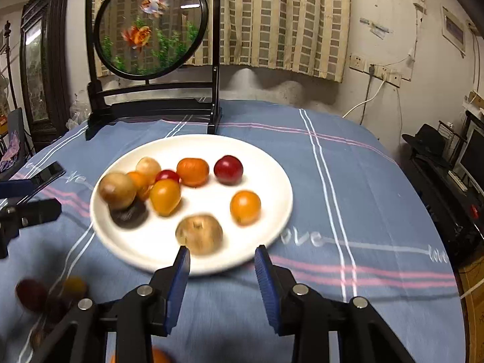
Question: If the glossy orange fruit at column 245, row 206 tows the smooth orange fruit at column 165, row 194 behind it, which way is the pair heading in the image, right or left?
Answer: right

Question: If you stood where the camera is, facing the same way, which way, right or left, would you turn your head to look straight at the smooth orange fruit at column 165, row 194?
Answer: left

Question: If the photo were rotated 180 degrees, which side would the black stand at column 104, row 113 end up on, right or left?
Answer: right

